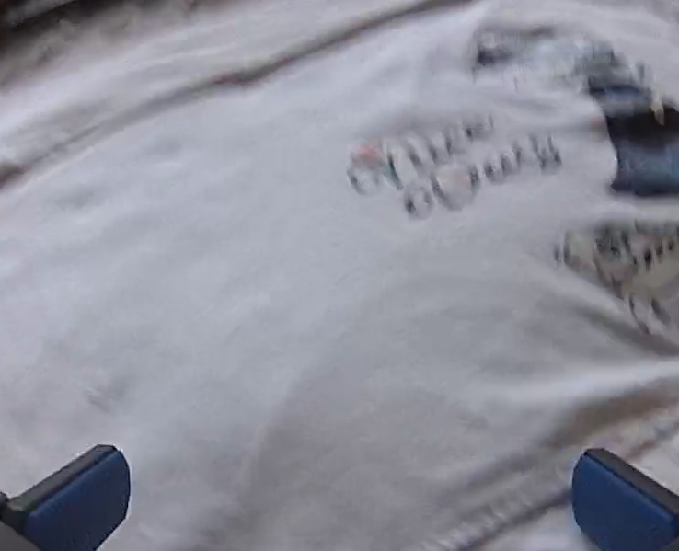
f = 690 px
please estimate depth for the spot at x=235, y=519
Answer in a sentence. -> From the viewpoint of this photo, the spot at x=235, y=519 is 15.3 centimetres away.
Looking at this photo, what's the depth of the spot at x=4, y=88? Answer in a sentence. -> As far as I can tell, the spot at x=4, y=88 is 43.2 centimetres from the camera.
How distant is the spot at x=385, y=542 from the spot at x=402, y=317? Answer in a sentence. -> The segment joining the spot at x=402, y=317 and the spot at x=385, y=542 has a length of 6.9 centimetres.
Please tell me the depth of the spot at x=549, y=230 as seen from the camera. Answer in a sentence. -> The spot at x=549, y=230 is at a depth of 21.3 centimetres.
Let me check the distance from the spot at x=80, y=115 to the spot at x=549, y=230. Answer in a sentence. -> Measured point to point, the spot at x=80, y=115 and the spot at x=549, y=230 are 24.9 centimetres apart.
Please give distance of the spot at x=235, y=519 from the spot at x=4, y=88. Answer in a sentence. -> The 3D distance between the spot at x=235, y=519 and the spot at x=4, y=88 comes to 39.9 centimetres.
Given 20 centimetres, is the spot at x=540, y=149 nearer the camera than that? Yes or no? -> no
